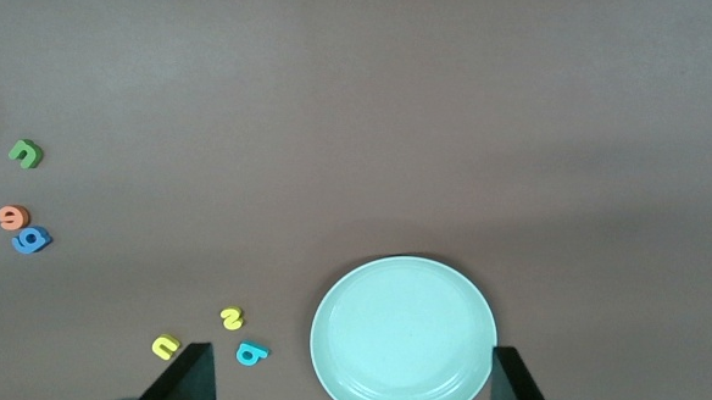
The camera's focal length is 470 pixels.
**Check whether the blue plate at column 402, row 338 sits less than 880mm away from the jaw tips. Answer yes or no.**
Yes

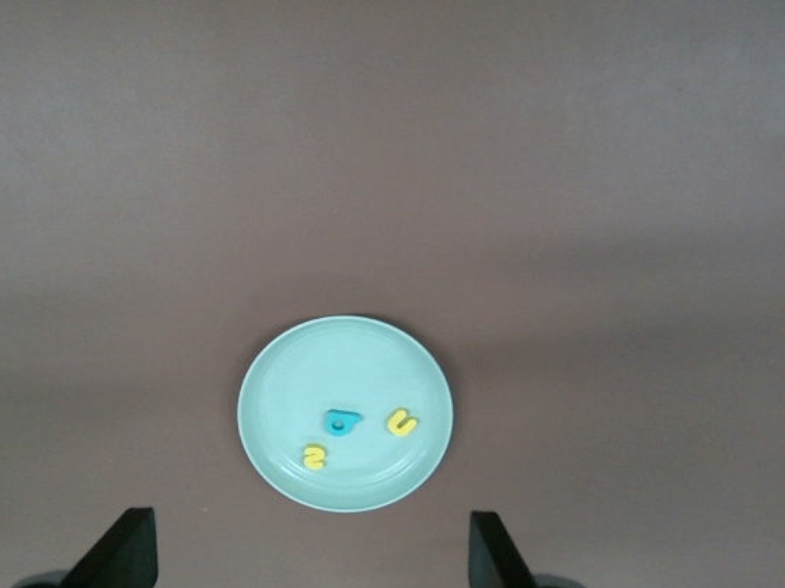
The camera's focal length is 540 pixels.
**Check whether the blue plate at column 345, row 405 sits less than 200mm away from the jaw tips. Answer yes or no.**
No

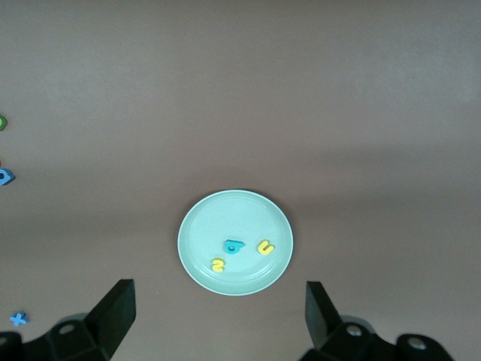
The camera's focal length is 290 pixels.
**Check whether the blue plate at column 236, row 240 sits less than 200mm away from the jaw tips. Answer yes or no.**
No

